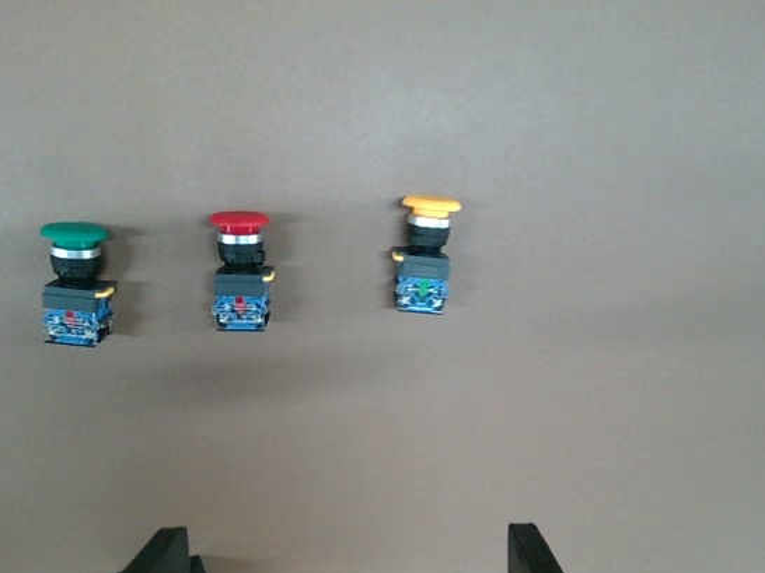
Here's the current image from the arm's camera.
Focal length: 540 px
required lateral move for the green-capped button @ (67,236): left
the red-capped button @ (230,222) L/R of the gripper: left
the green-capped button @ (67,236) vertical misalignment, end effector frame (millimeters; use signs: + is up): 102
the red-capped button @ (230,222) along-axis offset from the gripper tips (millimeters): 192
